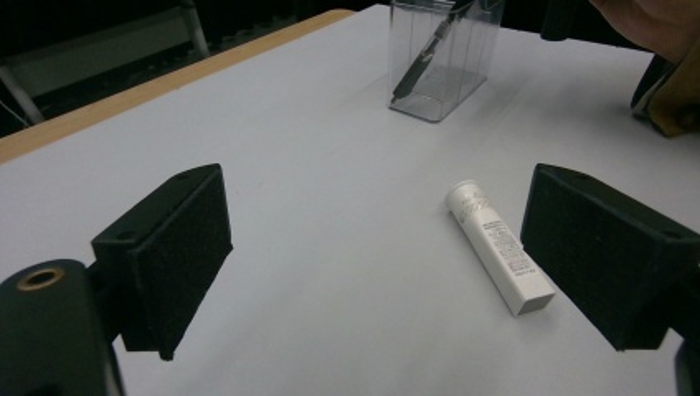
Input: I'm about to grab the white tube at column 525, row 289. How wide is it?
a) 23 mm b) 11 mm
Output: a
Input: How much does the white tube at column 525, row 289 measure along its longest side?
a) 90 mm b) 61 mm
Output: a
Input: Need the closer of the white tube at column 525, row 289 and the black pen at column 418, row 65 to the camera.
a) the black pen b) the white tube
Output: b
